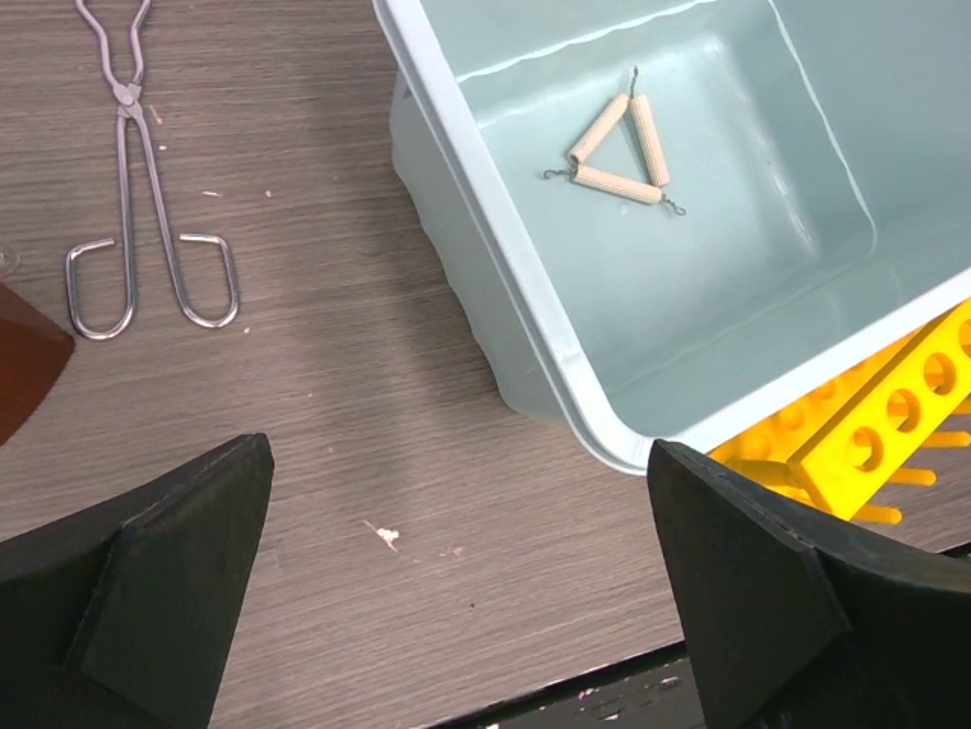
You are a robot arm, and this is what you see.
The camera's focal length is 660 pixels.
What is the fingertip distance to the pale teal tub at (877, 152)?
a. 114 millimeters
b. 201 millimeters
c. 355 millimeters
c.
